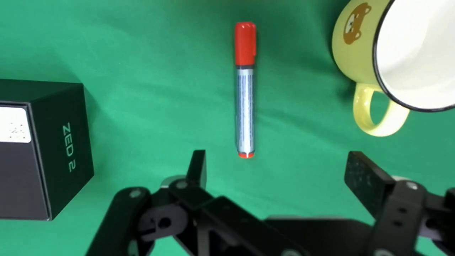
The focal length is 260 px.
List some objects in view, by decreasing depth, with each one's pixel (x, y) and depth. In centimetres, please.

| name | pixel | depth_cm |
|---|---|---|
| yellow mug | [403, 50] | 24.1 |
| red marker | [245, 32] | 22.5 |
| black box | [46, 159] | 20.3 |

